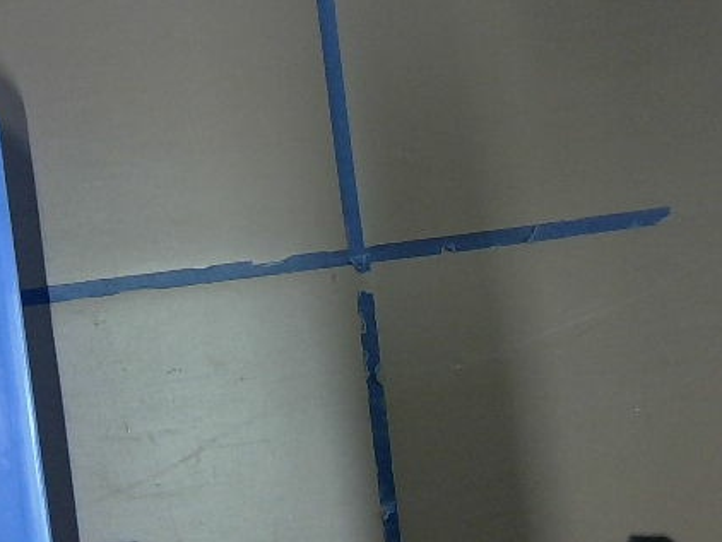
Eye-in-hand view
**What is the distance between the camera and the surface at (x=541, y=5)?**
About 46 cm.

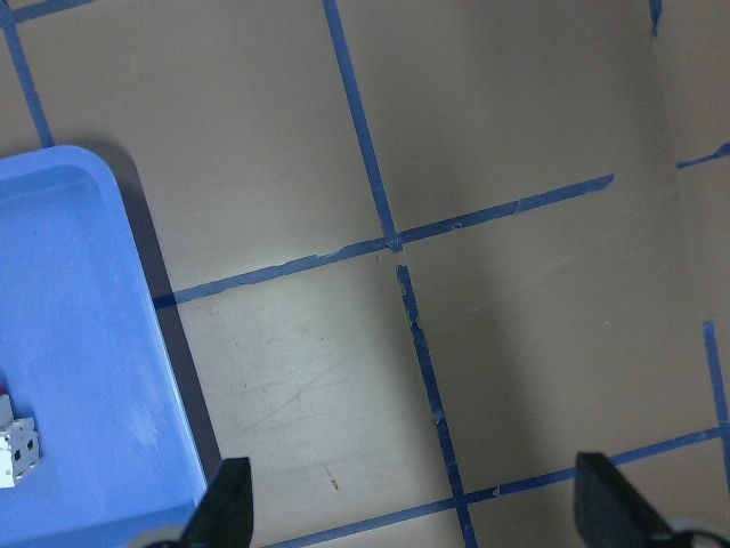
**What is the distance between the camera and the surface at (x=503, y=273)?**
About 43 cm.

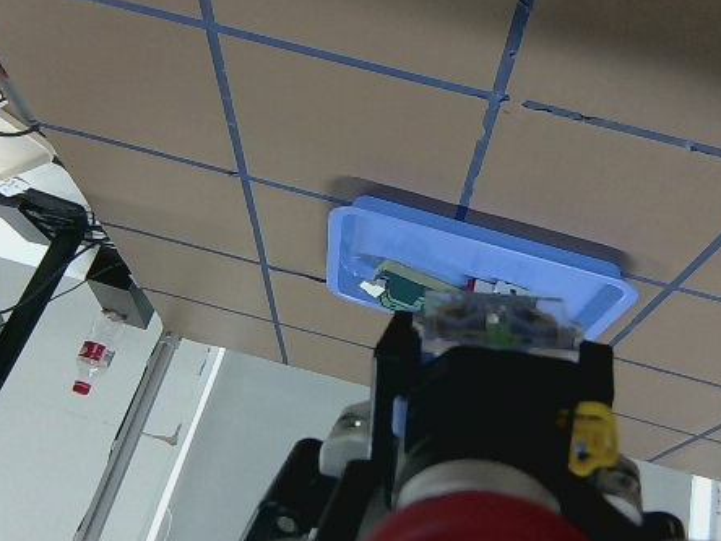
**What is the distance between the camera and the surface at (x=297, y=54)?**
About 61 cm.

